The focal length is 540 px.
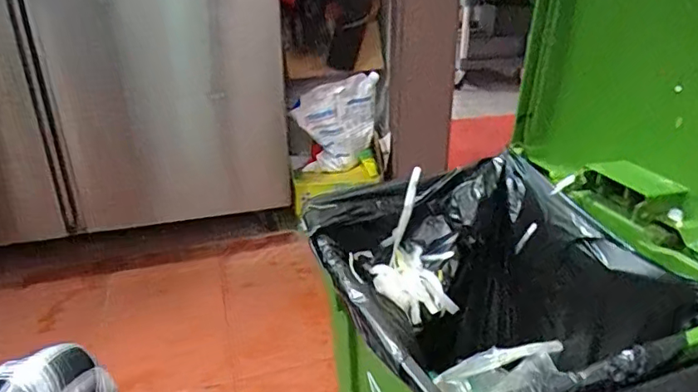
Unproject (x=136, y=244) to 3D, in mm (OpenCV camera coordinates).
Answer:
(-681, 156, 1725)

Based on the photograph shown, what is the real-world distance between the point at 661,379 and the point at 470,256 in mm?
332

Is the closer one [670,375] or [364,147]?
[670,375]

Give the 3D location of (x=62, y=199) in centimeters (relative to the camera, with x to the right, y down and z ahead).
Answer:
(-83.9, 1.1, 157.6)

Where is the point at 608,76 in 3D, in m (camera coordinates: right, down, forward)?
(0.340, -0.156, 0.705)

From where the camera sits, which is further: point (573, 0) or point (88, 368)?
point (573, 0)

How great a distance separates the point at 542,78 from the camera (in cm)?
74.4

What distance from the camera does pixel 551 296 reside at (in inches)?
27.01

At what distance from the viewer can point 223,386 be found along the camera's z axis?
1191mm

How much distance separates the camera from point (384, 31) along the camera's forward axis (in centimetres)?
154.5

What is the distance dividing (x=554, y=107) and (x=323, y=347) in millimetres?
827

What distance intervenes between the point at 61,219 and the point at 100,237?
0.128 meters

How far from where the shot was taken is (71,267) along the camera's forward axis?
67.87 inches

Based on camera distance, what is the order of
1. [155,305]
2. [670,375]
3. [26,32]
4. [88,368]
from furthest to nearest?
[155,305], [26,32], [88,368], [670,375]

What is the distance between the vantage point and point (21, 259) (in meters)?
1.626

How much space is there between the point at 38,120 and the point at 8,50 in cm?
25.0

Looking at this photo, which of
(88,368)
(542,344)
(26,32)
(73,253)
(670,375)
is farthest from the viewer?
(73,253)

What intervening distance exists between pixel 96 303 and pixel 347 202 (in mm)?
1100

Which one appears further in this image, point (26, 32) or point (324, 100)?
point (324, 100)

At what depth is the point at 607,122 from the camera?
718 mm

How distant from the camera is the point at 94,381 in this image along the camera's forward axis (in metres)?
0.590

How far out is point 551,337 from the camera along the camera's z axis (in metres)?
0.690

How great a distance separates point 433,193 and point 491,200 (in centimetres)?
8.2
